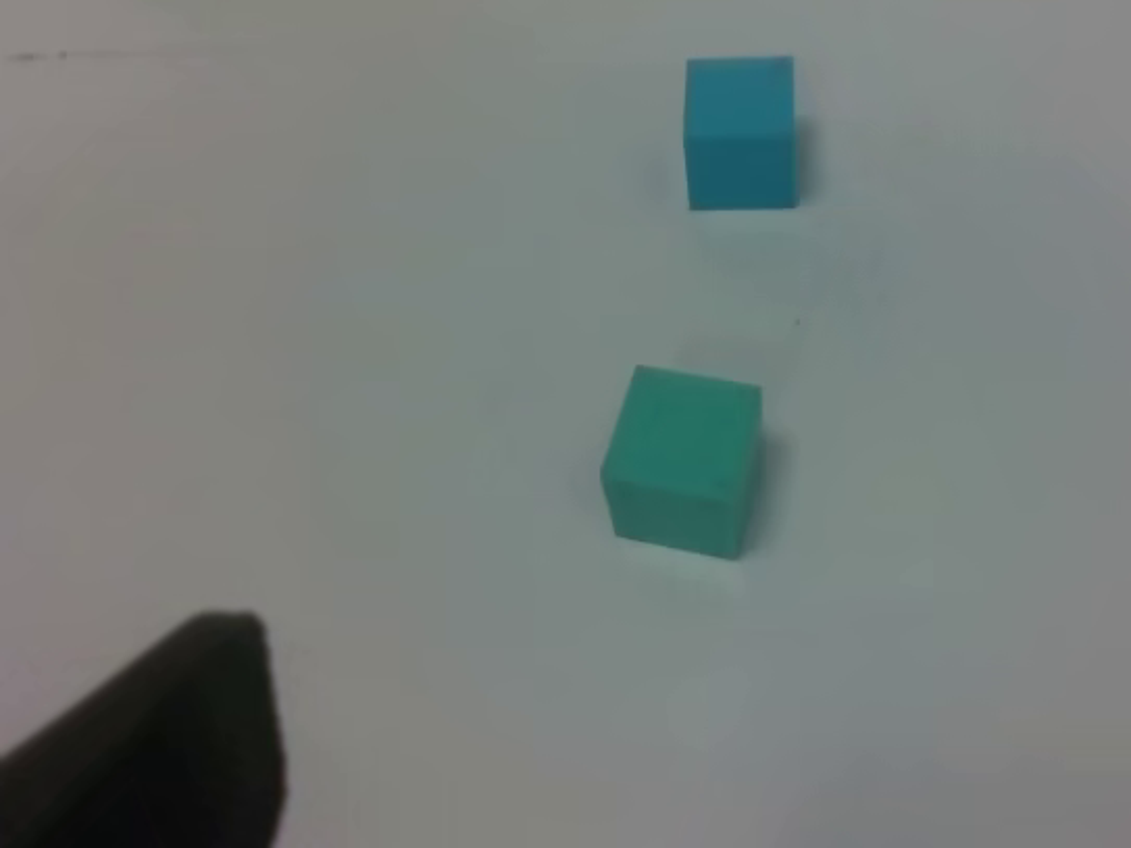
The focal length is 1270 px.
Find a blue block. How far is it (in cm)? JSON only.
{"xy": [738, 98], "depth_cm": 45.9}
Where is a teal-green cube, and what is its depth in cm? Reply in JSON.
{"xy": [682, 457], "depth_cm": 36.5}
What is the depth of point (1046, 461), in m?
0.410
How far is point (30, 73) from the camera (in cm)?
54.7
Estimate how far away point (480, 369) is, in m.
0.442
